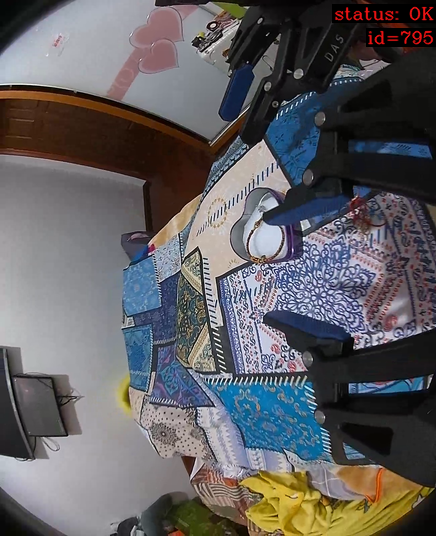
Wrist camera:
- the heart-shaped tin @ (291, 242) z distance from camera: 22.6 cm
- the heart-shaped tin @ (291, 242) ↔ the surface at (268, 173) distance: 11.5 cm
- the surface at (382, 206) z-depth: 15.6 cm
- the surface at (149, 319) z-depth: 71.0 cm
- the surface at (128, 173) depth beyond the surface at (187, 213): 126.4 cm
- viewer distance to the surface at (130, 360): 74.8 cm
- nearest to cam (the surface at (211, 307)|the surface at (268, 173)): the surface at (268, 173)
